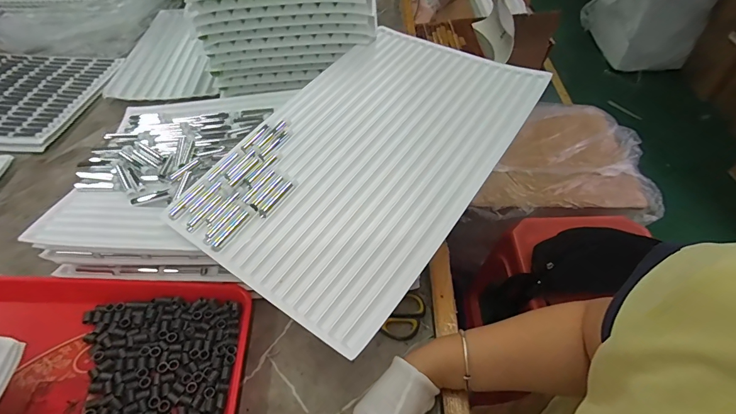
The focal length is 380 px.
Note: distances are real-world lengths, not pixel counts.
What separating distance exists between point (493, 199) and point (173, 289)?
699 millimetres

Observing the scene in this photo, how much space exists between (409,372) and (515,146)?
790mm

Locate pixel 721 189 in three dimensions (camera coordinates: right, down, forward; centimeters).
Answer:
(150.1, -7.6, 161.1)

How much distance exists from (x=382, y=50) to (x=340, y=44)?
0.078 meters

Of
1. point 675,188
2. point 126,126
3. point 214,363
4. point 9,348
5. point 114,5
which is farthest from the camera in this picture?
point 675,188

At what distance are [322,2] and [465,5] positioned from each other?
4.608ft

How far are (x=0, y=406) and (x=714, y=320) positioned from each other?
0.643 metres

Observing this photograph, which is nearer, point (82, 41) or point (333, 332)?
point (333, 332)

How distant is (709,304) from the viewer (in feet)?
0.634

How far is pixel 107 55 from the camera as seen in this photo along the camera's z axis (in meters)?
1.029

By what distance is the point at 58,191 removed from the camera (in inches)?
29.16

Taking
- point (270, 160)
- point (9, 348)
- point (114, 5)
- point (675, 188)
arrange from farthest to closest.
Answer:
1. point (675, 188)
2. point (114, 5)
3. point (270, 160)
4. point (9, 348)

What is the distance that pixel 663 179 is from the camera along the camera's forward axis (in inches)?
67.13

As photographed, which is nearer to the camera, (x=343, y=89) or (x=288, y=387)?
(x=288, y=387)

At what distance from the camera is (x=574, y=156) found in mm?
978

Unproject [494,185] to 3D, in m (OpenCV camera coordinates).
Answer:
(0.306, -0.051, 0.920)

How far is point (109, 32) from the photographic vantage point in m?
1.020

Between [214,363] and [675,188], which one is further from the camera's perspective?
[675,188]

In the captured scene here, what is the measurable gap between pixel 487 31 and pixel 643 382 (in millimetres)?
1449

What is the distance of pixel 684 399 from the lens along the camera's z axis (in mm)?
194

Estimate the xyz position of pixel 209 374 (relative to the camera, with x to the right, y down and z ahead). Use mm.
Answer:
(-195, 205, 465)

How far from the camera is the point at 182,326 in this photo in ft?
1.637

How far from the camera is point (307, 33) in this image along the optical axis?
667mm
